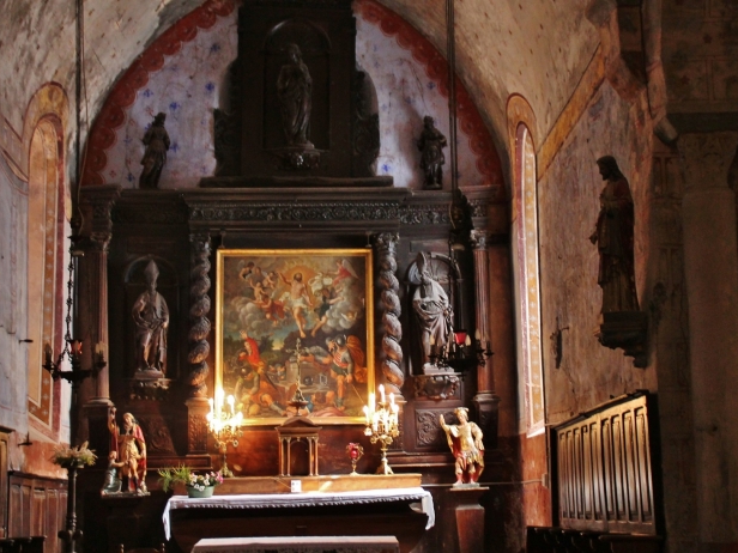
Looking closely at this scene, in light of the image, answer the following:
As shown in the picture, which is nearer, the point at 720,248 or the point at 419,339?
the point at 720,248

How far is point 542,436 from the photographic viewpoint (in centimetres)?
1635

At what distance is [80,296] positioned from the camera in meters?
17.9

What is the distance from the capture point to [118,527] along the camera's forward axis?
1669 centimetres

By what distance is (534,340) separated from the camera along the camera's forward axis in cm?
1771

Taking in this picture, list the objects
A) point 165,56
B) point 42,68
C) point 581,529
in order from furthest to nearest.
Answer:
point 165,56 → point 42,68 → point 581,529

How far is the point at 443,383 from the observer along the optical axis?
17.8 meters

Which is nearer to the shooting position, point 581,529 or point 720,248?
point 720,248

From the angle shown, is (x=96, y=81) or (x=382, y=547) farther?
(x=96, y=81)

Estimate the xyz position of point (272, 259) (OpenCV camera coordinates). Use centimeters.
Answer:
(-149, -27, 1835)

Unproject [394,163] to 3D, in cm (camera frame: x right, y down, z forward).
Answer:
(41, -181, 1900)

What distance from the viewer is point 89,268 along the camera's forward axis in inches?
707

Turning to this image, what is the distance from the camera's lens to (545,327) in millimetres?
16287

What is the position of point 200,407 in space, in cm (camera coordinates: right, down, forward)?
(-249, 194, 1756)

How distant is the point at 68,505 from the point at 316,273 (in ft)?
23.0

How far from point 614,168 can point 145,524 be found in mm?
9116

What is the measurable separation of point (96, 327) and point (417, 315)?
4.81 metres

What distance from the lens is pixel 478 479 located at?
58.0 ft

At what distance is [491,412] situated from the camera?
58.7 feet

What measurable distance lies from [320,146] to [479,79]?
8.91ft

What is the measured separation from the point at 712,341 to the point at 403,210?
8.43m

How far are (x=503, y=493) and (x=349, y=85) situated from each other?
22.4 ft

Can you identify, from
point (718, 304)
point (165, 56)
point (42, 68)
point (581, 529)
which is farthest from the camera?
point (165, 56)
